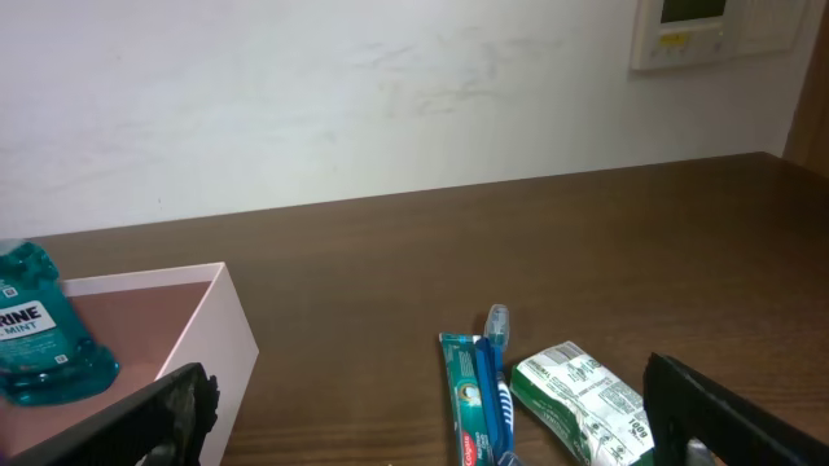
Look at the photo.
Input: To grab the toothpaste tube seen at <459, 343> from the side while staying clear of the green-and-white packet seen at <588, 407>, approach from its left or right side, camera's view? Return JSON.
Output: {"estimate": "left"}
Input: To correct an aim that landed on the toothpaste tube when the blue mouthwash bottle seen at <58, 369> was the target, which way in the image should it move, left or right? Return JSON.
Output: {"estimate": "left"}
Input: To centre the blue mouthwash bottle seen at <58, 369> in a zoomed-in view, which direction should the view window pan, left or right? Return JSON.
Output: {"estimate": "left"}
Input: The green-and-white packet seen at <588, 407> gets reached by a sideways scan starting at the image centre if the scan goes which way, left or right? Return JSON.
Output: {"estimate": "right"}
